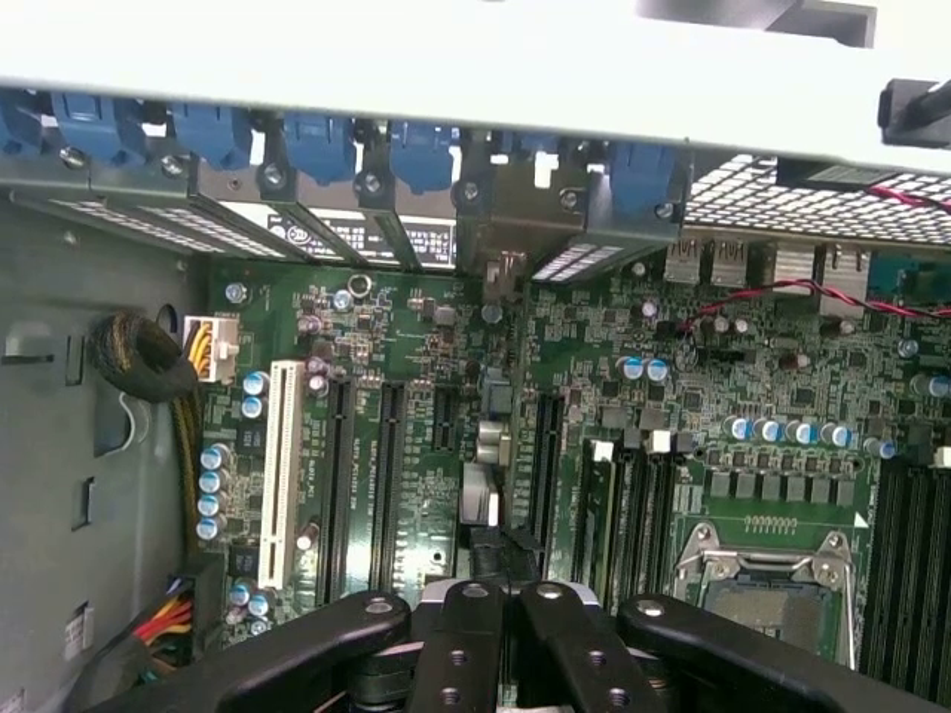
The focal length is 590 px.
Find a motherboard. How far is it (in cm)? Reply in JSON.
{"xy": [685, 452], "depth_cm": 21.9}
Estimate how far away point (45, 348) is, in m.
0.15
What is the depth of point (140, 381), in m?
0.17
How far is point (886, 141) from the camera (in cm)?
8.3
